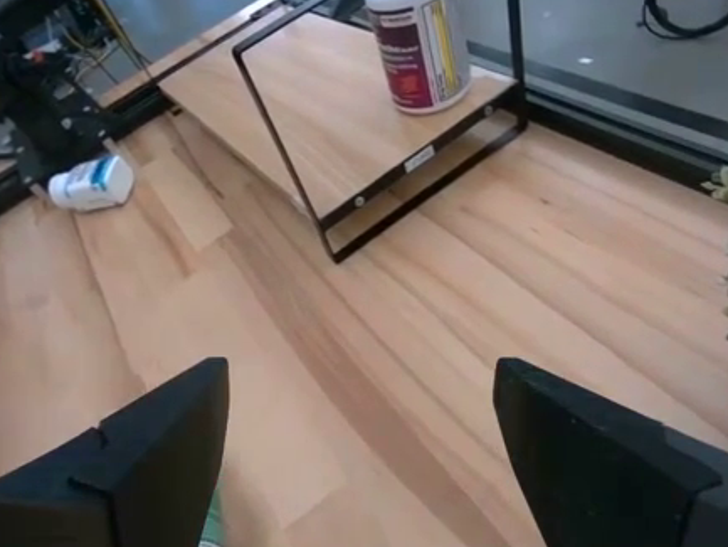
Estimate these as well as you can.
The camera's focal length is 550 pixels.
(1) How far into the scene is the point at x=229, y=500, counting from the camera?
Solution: Around 32.0 centimeters.
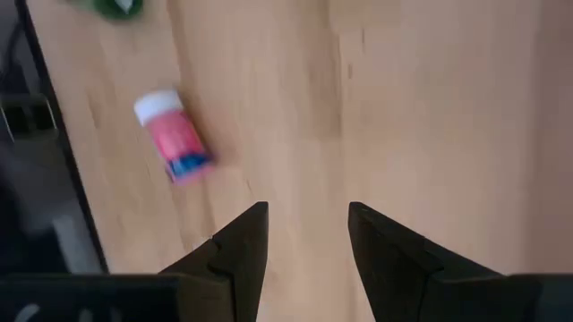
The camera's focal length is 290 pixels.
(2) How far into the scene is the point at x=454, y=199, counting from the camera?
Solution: Around 19.6 centimeters.
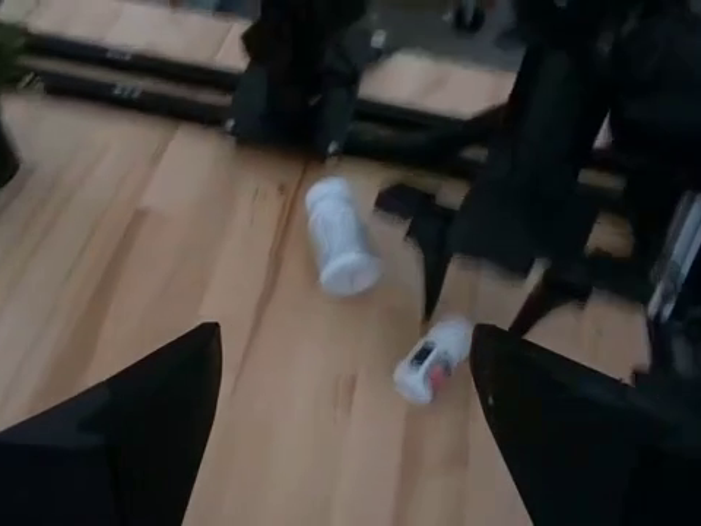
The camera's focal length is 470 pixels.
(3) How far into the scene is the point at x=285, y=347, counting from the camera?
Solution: Around 38.4 centimeters.
